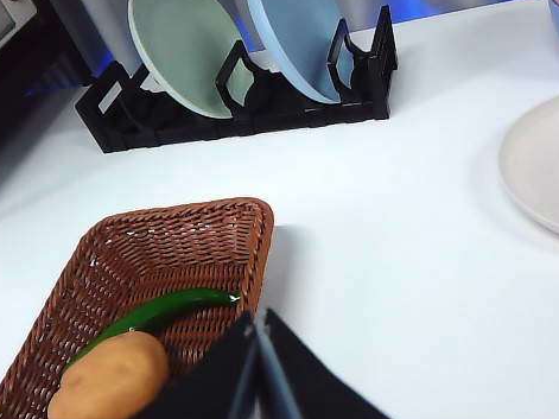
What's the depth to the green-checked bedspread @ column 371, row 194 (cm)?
I don't see any green-checked bedspread in this image.

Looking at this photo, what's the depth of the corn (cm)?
I can't tell, because I don't see any corn.

Any basket in view? Return a boolean.
true

Find the potato and give the pixel.
column 110, row 380

Say how far the surface at column 413, row 324 is from the surface at column 293, row 366. Answer in cm.
Measured in 3D, the distance from the surface at column 413, row 324 to the surface at column 293, row 366 is 33cm.

Length of the straight line joining the surface at column 328, row 332 and the surface at column 279, row 392 (cm)?
distance from the surface at column 328, row 332 to the surface at column 279, row 392 is roughly 34cm

Is the surface at column 177, row 120 nearer the camera than the green cucumber is? Return a boolean.
false

